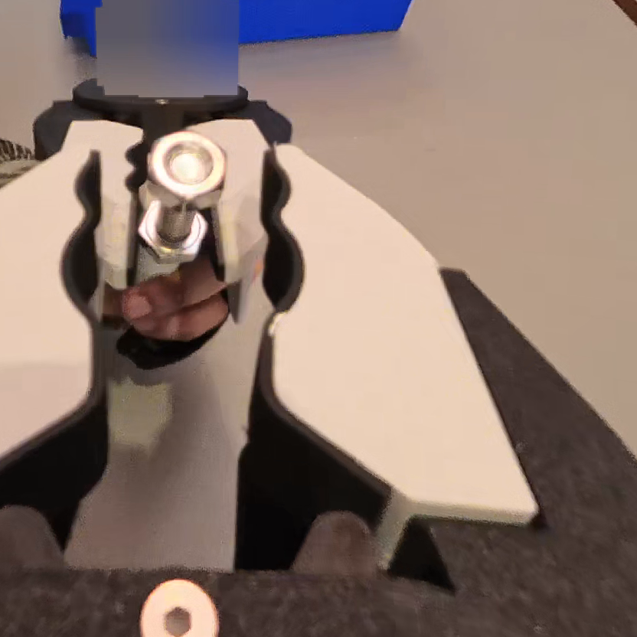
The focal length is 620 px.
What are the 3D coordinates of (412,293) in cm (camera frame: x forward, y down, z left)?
(9.4, -0.5, -1.2)

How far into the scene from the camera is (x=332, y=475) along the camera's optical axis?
0.07 metres

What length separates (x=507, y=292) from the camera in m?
0.41

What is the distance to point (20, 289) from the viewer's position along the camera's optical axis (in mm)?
81

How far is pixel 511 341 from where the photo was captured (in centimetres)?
9.1

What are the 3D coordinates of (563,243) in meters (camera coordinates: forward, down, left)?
(0.430, -0.055, -0.146)

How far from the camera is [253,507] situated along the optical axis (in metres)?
0.32

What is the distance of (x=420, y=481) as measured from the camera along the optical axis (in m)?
0.07

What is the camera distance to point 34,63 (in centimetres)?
44.3

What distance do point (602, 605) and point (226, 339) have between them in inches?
11.99

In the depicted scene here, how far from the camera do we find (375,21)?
0.50m

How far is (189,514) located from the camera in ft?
1.04

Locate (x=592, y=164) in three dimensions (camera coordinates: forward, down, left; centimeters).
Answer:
(46.8, -11.5, -18.3)
